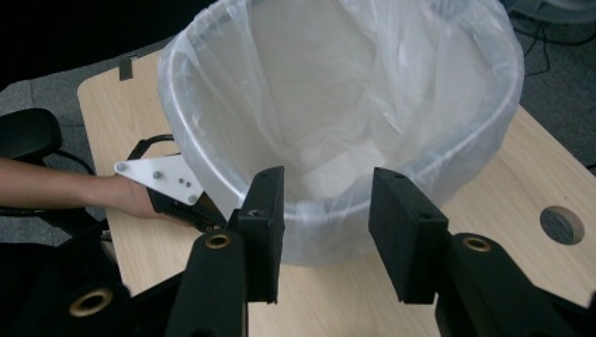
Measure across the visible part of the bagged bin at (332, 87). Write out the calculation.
Actual size ≈ 18.9 cm
Edges: (173, 132), (503, 132)
Size in the image = 503 − 173 = 330 px
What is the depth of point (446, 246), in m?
0.071
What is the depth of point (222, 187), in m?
0.162
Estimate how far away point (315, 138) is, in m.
0.400
